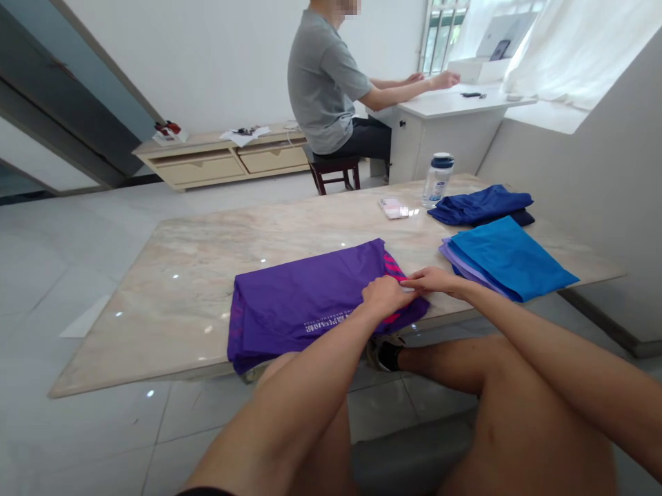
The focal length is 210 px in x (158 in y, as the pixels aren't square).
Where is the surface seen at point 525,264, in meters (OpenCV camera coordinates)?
(0.431, 0.049, 0.428)

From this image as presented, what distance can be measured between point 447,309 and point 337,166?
45.39 inches

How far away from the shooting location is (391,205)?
767 mm

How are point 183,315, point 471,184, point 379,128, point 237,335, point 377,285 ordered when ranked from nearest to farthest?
1. point 377,285
2. point 237,335
3. point 183,315
4. point 471,184
5. point 379,128

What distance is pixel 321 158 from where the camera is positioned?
1238 mm

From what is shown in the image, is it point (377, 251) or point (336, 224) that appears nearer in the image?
point (377, 251)

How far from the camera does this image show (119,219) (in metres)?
2.00

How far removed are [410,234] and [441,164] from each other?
287 millimetres

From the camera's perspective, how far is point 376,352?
2.149 ft

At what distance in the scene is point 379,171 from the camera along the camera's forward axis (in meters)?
1.69

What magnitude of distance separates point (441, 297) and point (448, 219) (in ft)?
1.15

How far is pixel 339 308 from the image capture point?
514 millimetres

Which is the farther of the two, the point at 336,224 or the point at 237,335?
the point at 336,224

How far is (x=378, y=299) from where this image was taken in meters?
0.38

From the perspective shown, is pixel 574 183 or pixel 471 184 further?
pixel 471 184

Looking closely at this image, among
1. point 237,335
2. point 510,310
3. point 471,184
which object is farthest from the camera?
point 471,184

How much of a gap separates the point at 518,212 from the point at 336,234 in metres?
0.58

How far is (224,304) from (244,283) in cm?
8.0

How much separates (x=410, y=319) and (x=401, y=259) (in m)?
0.22

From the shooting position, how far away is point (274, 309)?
1.757 feet

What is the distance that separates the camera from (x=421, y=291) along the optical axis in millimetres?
473

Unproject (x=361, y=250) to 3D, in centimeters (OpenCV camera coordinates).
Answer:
(9.1, 1.0, 61.8)

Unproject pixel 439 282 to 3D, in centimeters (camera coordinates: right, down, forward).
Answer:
(20.9, 8.9, 38.8)
